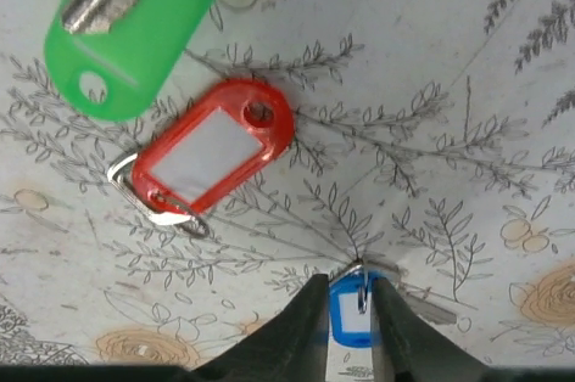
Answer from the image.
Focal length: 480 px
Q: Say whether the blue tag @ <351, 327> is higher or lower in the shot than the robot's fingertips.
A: lower
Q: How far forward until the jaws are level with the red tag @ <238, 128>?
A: 0.007 meters
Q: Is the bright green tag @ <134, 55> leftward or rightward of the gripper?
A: left
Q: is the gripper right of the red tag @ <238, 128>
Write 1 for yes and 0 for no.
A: 1
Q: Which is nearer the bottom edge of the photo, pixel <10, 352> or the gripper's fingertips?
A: pixel <10, 352>
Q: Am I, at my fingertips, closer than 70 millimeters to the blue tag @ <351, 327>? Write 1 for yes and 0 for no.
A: 1
